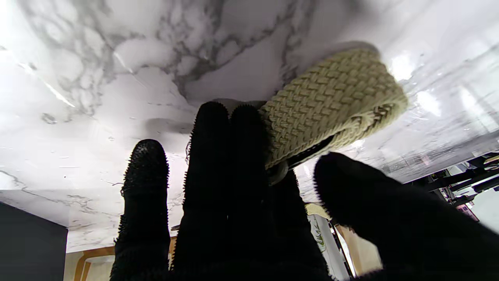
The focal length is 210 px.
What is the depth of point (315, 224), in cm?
133.1
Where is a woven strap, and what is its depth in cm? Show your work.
Position in the image: (344, 100)
Edges: (271, 138), (389, 74)
Apparent span = sqrt((389 - 271)^2 + (138 - 74)^2) = 134 px
Real span ≈ 5.7 cm
Distance = focal length * real span / apparent span = 210 * 5.7 / 134 = 8.9 cm
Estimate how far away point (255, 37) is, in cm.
8.7
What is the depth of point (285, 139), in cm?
10.1
